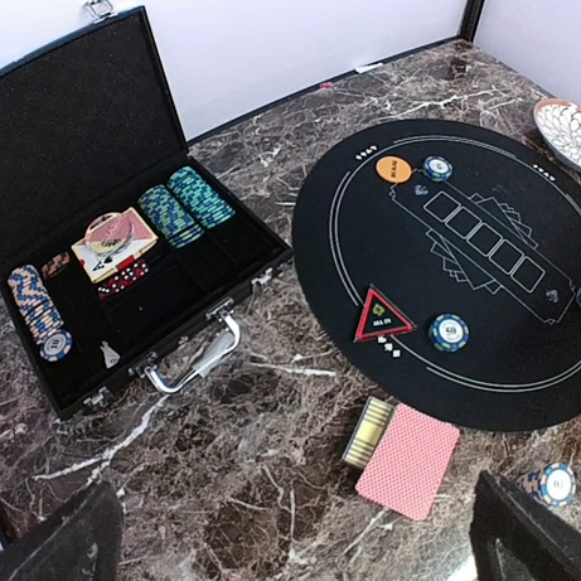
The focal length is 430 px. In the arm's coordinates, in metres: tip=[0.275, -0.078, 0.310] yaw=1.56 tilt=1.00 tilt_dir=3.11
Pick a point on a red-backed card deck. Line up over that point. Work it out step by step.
Red-backed card deck: at (402, 477)
Where the gripper would land: (289, 526)
Offset right in the picture ≈ 0.097 m
Offset up in the picture ≈ 0.036 m
Picture right, in the arm's axes = (cos(yaw), sin(yaw)) = (cos(1.56), sin(1.56)) = (0.011, 1.000)
Picture up, in the arm's axes = (-sin(yaw), cos(yaw)) = (-1.000, 0.011)
Move = offset right × picture right + offset up × picture up = 0.097 × (0.011, 1.000) + 0.036 × (-1.000, 0.011) = (-0.035, 0.097) m
New position = tip + move = (0.275, -0.078) + (-0.035, 0.097) = (0.240, 0.019) m
Distance to move = √((-0.035)² + 0.097²) = 0.103 m
Lined up before the move (within 0.02 m)? 0.103 ≥ 0.02, so no
